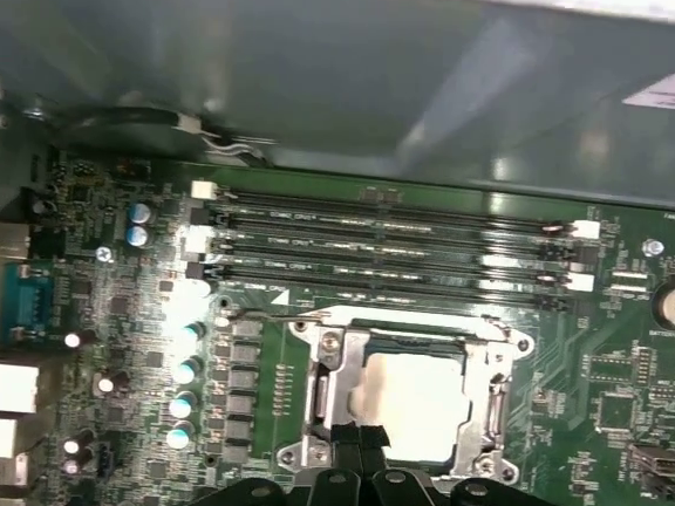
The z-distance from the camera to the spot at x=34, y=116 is 13.7 cm.
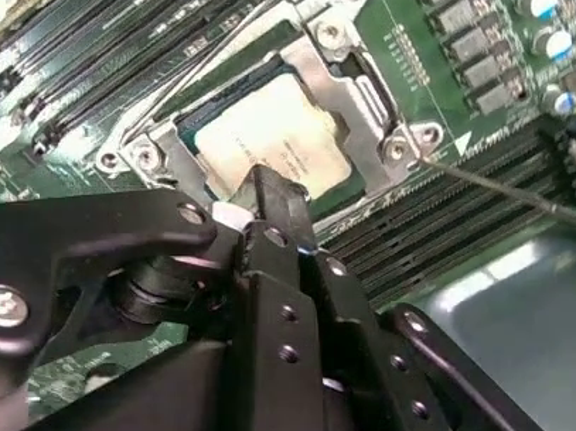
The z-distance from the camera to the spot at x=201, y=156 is 18.4 cm.
